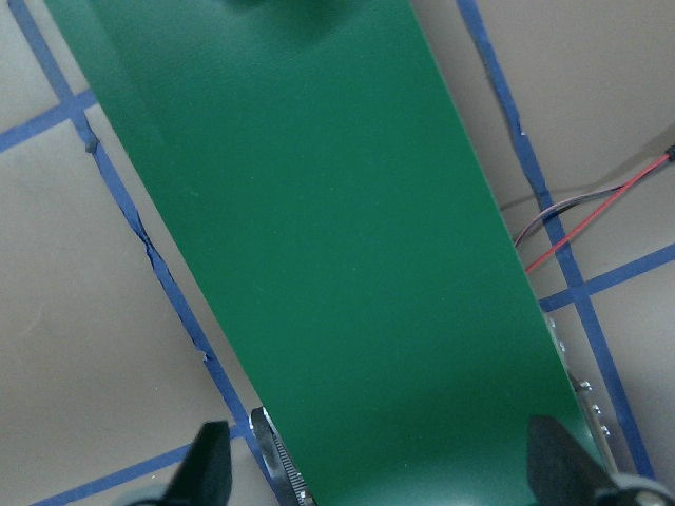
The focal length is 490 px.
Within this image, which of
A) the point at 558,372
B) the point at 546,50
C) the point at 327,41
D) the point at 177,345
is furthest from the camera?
the point at 177,345

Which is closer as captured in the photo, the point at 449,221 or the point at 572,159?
the point at 449,221

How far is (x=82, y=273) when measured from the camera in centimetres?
32.2

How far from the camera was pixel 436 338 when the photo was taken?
244 millimetres

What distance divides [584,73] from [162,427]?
353mm

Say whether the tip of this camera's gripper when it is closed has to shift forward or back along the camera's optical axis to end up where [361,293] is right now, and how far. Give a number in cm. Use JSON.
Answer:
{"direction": "forward", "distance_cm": 8.1}

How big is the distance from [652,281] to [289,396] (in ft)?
0.764

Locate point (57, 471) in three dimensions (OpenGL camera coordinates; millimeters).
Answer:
(-206, -159, -355)

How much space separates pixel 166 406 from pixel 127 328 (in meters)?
0.061

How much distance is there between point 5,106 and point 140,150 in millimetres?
141

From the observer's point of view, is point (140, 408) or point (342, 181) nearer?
point (342, 181)

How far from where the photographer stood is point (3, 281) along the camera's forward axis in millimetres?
326

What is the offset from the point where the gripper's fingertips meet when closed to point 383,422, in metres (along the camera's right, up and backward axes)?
(0.011, -0.030, -0.094)

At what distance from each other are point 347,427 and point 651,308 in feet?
0.677

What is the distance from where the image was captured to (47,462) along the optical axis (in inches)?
13.94

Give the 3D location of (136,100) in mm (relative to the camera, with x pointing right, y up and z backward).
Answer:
(-94, 70, -226)

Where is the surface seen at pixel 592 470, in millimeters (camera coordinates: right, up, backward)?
(58, -50, -113)

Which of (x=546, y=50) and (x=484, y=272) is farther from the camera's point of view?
(x=546, y=50)

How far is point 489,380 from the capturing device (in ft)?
0.806

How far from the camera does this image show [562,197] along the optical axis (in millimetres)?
296

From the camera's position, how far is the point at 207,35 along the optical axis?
22.0 cm

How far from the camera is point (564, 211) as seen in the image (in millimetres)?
297

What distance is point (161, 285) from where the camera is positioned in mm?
321

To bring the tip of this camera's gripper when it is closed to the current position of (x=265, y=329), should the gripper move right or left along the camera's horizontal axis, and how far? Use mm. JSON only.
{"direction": "left", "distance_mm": 49}

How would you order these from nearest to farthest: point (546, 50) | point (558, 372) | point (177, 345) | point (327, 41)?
point (327, 41) < point (558, 372) < point (546, 50) < point (177, 345)

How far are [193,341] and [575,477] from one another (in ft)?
0.864

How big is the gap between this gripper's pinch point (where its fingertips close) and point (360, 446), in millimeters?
107
